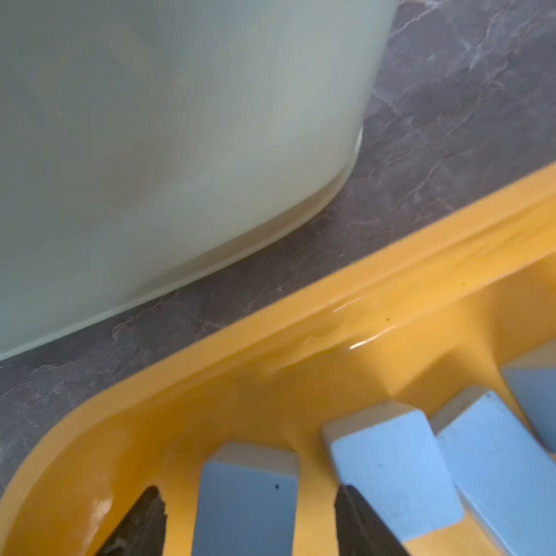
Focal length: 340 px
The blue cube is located 1 cm from the end effector's fingertips.
